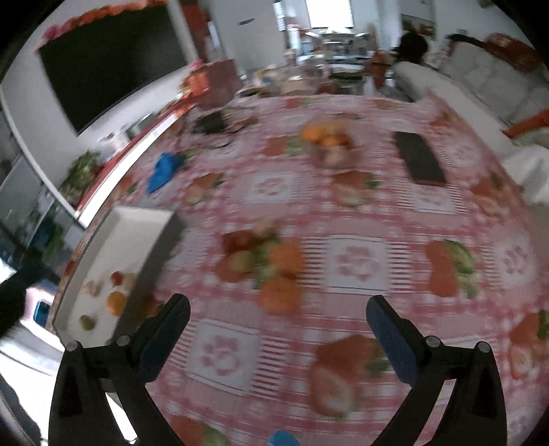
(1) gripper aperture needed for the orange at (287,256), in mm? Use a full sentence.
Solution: A grasp on the orange at (287,256) requires a jaw opening of about 35 millimetres.
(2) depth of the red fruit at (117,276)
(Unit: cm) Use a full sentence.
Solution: The z-distance from the camera to the red fruit at (117,276) is 24.6 centimetres.
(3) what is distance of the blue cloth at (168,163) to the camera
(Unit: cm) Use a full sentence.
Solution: In this image, the depth of the blue cloth at (168,163) is roughly 39.5 centimetres.
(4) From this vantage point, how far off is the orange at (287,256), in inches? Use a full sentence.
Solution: The depth of the orange at (287,256) is 8.2 inches.
